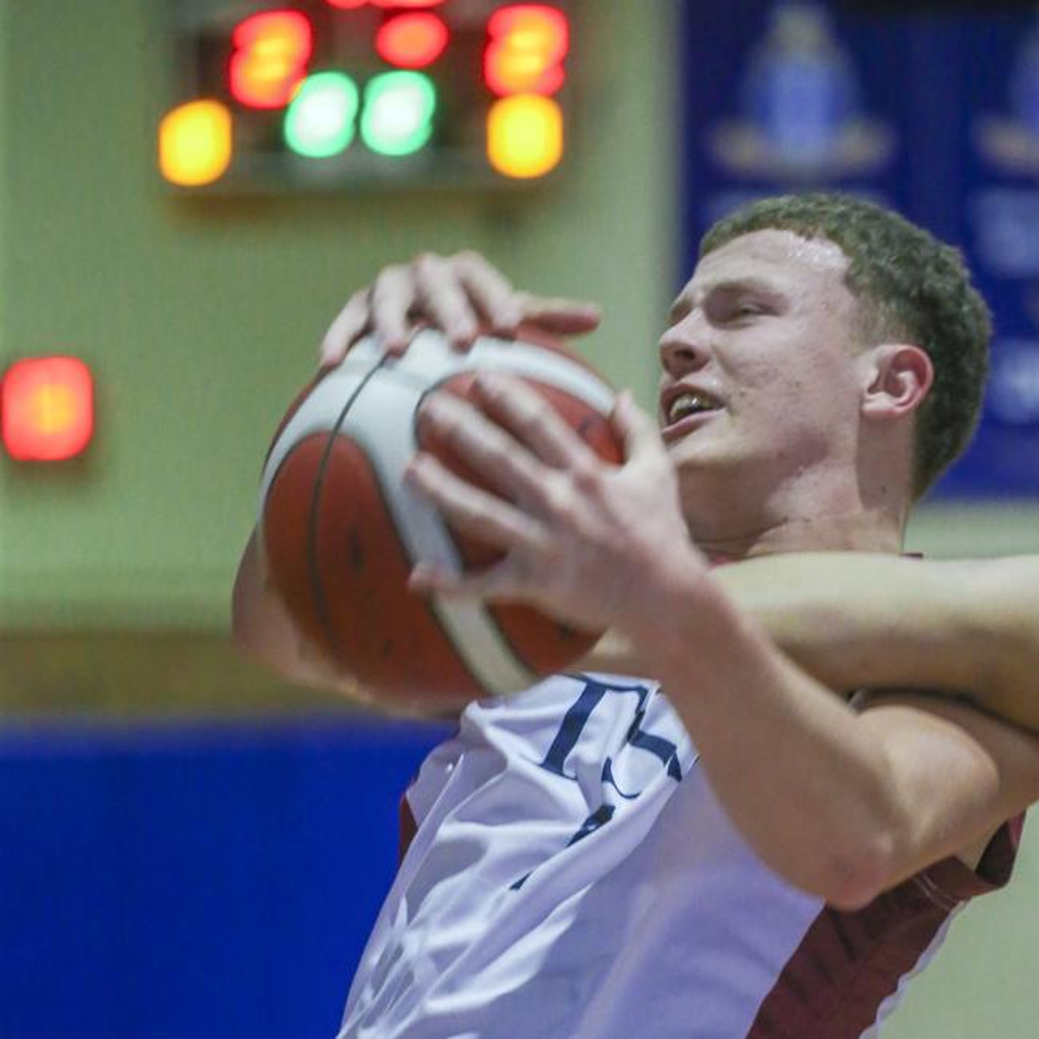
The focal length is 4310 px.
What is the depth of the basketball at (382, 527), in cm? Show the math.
Opposite edges: (437, 331), (437, 706)
True span: about 30.5 cm
Span in pixels = 706 - 331 = 375 px
Distance = focal length * true span / span in pixels = 4310 * 30.5 / 375 = 350.5 cm
